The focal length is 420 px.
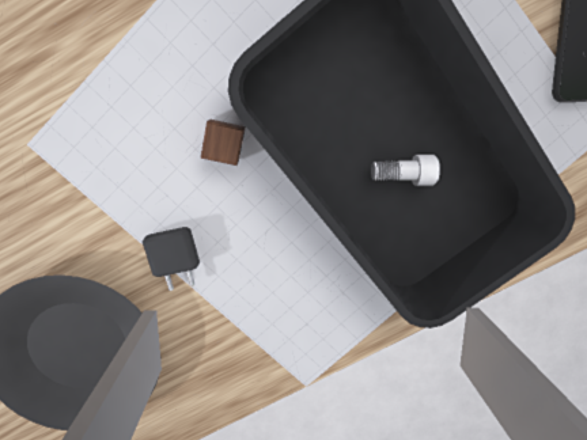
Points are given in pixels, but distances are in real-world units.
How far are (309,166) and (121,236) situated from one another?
6.77 inches

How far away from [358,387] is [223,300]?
0.90 meters

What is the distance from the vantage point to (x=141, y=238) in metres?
0.36

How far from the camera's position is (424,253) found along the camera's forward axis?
37.9cm

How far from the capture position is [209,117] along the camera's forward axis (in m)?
0.34

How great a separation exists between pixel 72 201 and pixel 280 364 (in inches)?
9.41

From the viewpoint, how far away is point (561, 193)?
0.31 metres

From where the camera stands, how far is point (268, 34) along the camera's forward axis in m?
0.26

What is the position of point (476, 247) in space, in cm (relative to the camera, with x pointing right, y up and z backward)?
(15.9, -2.4, -37.1)

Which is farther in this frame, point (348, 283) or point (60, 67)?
point (348, 283)

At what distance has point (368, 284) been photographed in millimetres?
388

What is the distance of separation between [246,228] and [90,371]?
201mm

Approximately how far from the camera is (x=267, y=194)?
357mm

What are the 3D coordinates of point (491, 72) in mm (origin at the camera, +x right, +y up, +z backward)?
(130, 97, -278)

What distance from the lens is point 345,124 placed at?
1.120 ft
